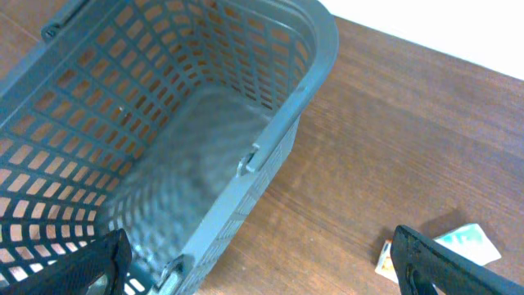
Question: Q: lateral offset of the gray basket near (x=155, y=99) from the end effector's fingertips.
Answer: It's 0.187 meters to the left.

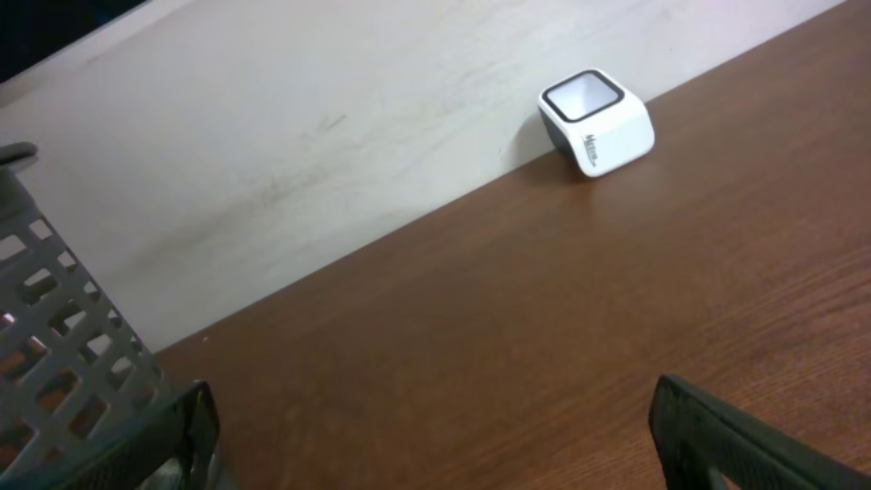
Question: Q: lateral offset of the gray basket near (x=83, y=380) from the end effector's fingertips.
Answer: It's 0.201 meters to the left.

